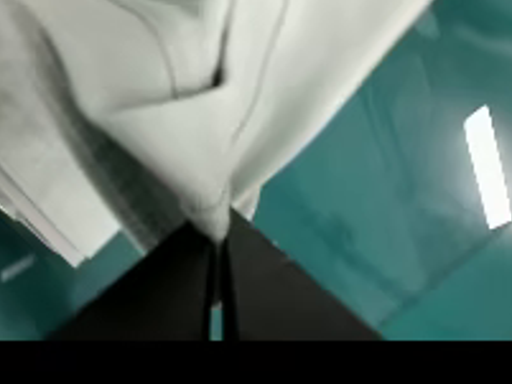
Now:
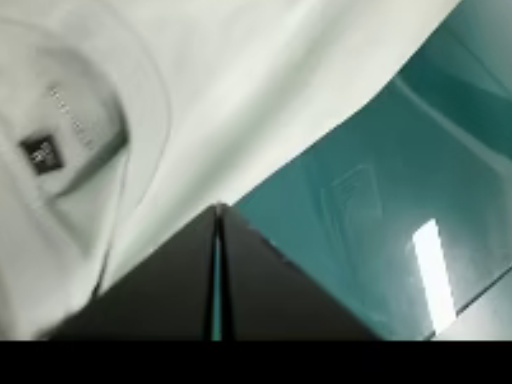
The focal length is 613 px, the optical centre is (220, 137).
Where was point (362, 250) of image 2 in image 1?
[411, 147]
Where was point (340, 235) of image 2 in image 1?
[386, 133]
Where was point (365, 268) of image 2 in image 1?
[414, 166]
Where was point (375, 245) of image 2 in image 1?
[425, 141]
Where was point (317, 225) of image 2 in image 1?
[361, 123]
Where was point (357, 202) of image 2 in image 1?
[404, 96]
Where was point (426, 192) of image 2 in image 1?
[480, 80]
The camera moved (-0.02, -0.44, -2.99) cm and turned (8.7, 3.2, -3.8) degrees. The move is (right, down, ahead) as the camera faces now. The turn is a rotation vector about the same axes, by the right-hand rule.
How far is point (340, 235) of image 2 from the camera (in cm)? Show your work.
Same point in image 1: (386, 133)
Lens distortion: small
Corrected for the turn = (386, 133) rotated by (-8.7, -3.2, 3.8) degrees = (348, 236)
Shift in x = 348 - 340 = 8 px, too small to triangulate
Depth ≈ 42.0 cm
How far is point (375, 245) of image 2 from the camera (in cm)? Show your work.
Same point in image 1: (425, 141)
Lens distortion: small
Corrected for the turn = (425, 141) rotated by (-8.7, -3.2, 3.8) degrees = (386, 247)
Shift in x = 386 - 375 = 11 px
Pixels from centre = 386 - 220 = 166 px
Depth = (focal length * move right - pixels from centre * move ahead) / shift = (613 * (-0.02) - 166 * (-2.99)) / 11 = (-12.26 - (-496.34)) / 11 = 484.08 / 11 = 44.0 cm
